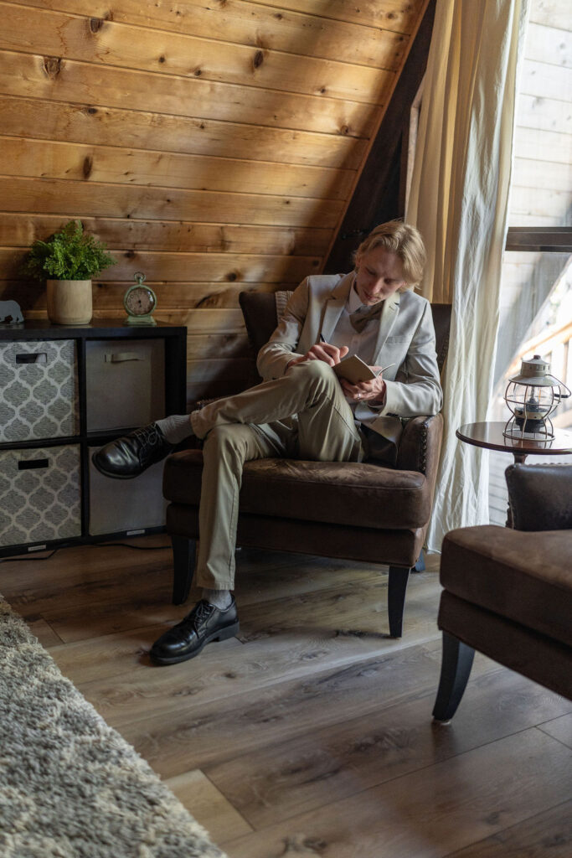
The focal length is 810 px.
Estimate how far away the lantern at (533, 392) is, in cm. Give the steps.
Endpoints: (537, 355), (538, 441)
Real size ≈ 24.6 cm
Size in pixels = √((538 − 537)² + (441 − 355)²) = 86 px
Distance from the camera = focal length × real size / size in pixels = 810 × 24.6 / 86 = 231.7 cm
